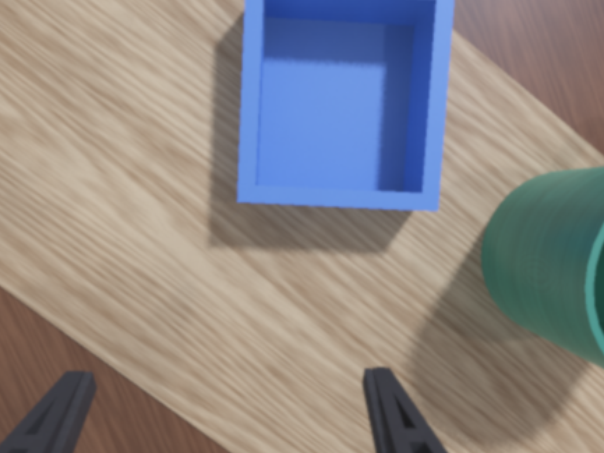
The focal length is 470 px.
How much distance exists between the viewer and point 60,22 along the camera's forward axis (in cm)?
24.2

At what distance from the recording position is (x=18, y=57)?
24.2cm

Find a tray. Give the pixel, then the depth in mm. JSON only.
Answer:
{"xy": [343, 89], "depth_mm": 249}

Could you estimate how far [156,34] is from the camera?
24.5cm

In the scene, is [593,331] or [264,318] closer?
[593,331]

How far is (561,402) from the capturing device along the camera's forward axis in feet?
0.886

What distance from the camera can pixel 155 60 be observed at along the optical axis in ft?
0.806

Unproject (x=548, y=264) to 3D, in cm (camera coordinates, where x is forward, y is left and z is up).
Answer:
(19.8, -10.2, -1.6)

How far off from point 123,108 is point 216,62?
0.179ft

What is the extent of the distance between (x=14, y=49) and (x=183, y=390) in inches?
7.91

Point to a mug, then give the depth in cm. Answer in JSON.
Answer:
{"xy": [560, 261], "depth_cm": 19.1}

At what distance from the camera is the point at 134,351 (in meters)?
0.254

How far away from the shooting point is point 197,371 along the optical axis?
25.7 cm

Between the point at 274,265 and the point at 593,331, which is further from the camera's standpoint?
the point at 274,265

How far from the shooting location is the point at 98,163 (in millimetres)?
247

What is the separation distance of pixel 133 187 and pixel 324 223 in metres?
0.104

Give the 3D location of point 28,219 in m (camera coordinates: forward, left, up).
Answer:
(0.247, 0.146, 0.004)

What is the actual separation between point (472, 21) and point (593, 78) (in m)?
0.073
